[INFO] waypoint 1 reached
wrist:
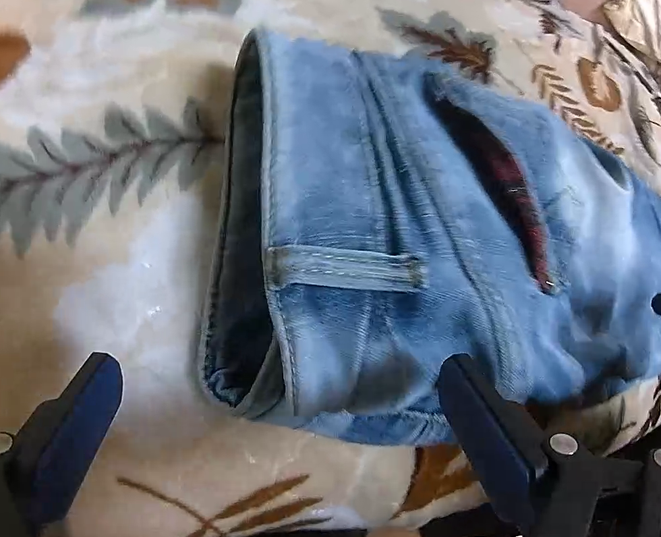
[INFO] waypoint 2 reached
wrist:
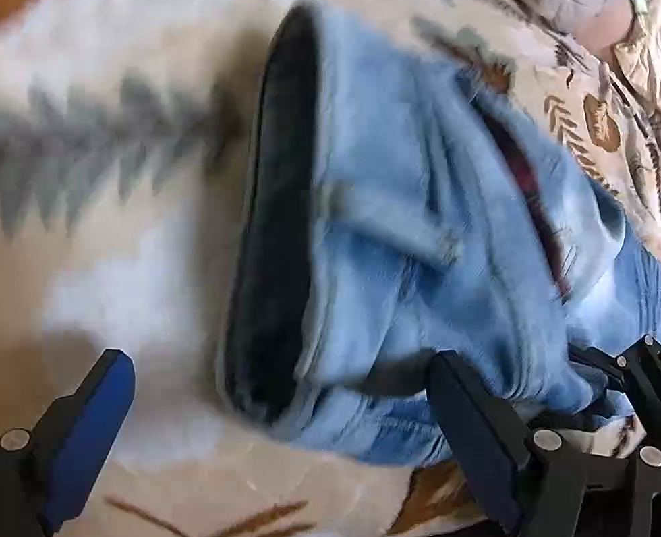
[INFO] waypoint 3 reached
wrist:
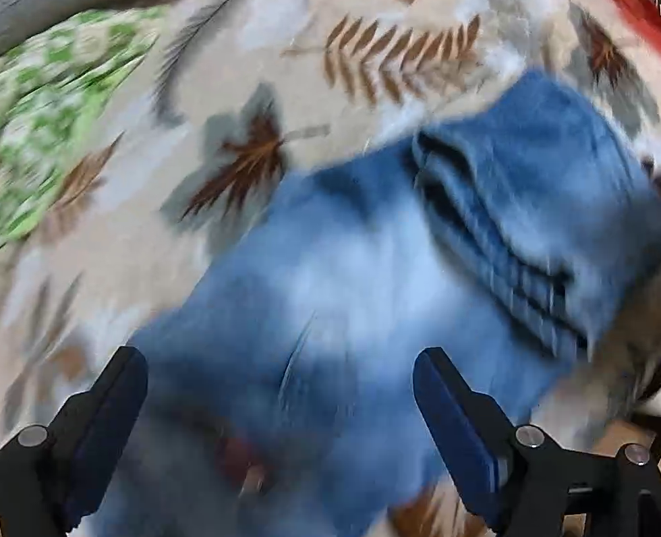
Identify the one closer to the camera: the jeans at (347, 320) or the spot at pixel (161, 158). The jeans at (347, 320)
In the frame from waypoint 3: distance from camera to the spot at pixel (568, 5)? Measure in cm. About 32.1 centimetres
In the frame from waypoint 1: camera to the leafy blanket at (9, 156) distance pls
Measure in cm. About 15.0 centimetres
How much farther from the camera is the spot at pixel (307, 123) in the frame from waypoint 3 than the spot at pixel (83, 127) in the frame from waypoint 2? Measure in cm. 19.3 centimetres
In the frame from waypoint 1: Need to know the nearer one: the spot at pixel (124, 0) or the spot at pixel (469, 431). The spot at pixel (469, 431)
